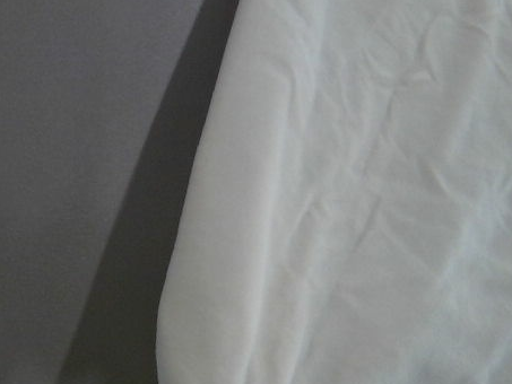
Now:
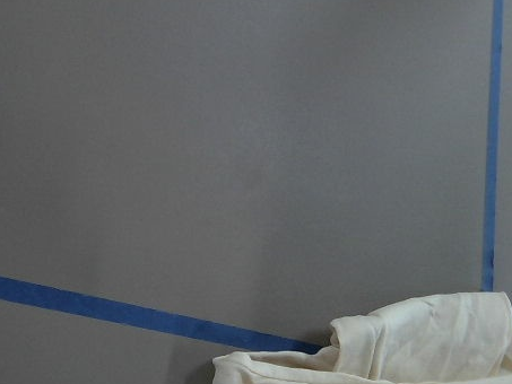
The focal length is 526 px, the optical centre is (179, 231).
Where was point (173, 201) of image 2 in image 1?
out of view
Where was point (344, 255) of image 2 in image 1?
out of view
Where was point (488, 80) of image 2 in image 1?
out of view
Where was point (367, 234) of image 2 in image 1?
out of view
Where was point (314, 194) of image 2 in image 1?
out of view
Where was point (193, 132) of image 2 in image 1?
out of view
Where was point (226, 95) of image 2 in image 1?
out of view
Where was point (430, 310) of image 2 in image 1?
out of view
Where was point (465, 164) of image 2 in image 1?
out of view
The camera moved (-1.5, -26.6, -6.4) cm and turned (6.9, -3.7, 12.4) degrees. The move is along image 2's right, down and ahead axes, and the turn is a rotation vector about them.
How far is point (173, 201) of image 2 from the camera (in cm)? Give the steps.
Match in image 1: out of view, so can't triangulate
Depth by eye ≈ 26.6 cm
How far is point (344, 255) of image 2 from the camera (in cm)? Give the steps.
Match in image 1: out of view, so can't triangulate
Depth by eye ≈ 29.9 cm
